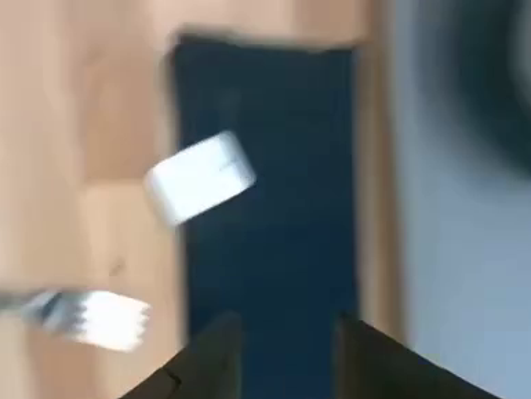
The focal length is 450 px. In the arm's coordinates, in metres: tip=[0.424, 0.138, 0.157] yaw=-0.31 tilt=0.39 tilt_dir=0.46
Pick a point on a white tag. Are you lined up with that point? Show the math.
White tag: pixel (199, 177)
Spot straight below the gripper: (184, 258)
Offset right in the picture ~ 0.008 m
Offset up in the picture ~ 0.046 m
Picture right, in the arm's axes = (cos(yaw), sin(yaw)) = (cos(-0.31), sin(-0.31)) = (0.952, -0.305)
Picture up, in the arm's axes = (-sin(yaw), cos(yaw)) = (0.305, 0.952)
Move = offset right * picture right + offset up * picture up = 0.008 * (0.952, -0.305) + 0.046 * (0.305, 0.952) = (0.022, 0.041) m
Goal = tip + move = (0.424, 0.138) + (0.022, 0.041) = (0.446, 0.179) m
Distance to move = sqrt(0.022**2 + 0.041**2) = 0.047 m
Lined up (within 0.02 m)? 0.047 >= 0.02, so no
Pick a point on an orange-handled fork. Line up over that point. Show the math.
Orange-handled fork: pixel (54, 305)
Spot straight below the gripper: (184, 258)
Offset right in the picture ~ -0.072 m
Offset up in the picture ~ -0.025 m
Picture right, in the arm's axes = (cos(yaw), sin(yaw)) = (cos(-0.31), sin(-0.31)) = (0.952, -0.305)
Picture up, in the arm's axes = (-sin(yaw), cos(yaw)) = (0.305, 0.952)
Move = offset right * picture right + offset up * picture up = -0.072 * (0.952, -0.305) + (-0.025) * (0.305, 0.952) = (-0.076, -0.002) m
Goal = tip + move = (0.424, 0.138) + (-0.076, -0.002) = (0.348, 0.136) m
Distance to move = sqrt((-0.076)**2 + (-0.002)**2) = 0.076 m
Lined up already (within 0.02 m)? 0.076 >= 0.02, so no
